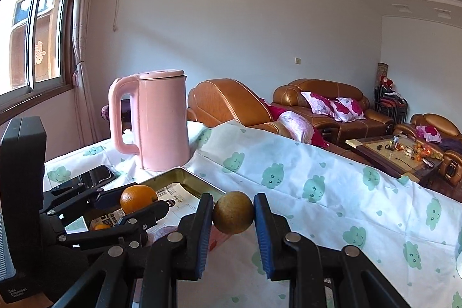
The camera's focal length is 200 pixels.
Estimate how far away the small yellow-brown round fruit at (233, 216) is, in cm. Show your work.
True size ≈ 2.5 cm
Edge pixels: (233, 191), (233, 234)
Apparent size = 234 − 191 = 43 px
Distance = focal length × true size ÷ apparent size = 200 × 2.5 ÷ 43 = 11.6 cm
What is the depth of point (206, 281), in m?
0.198
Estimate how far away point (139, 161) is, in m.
0.419
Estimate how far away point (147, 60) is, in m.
2.013
